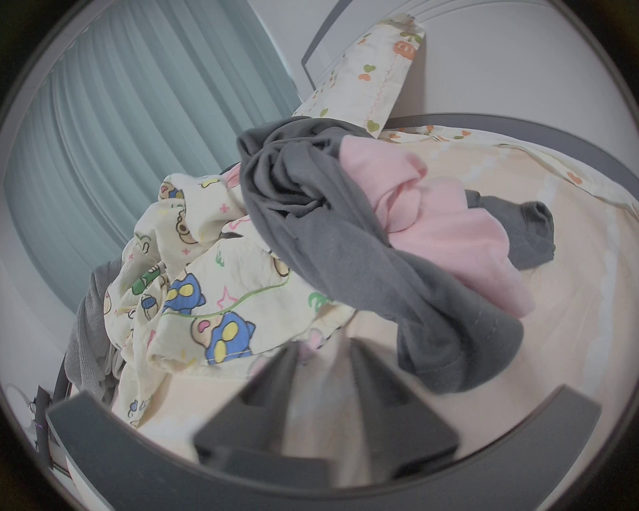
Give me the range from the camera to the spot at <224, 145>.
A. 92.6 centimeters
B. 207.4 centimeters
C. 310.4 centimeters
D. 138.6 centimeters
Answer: A.
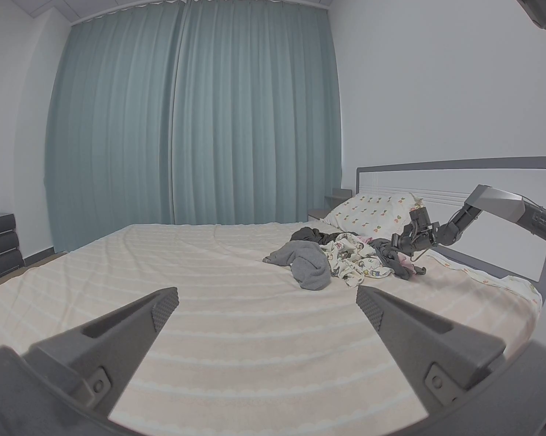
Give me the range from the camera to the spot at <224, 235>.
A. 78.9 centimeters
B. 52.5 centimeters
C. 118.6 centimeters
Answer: C.
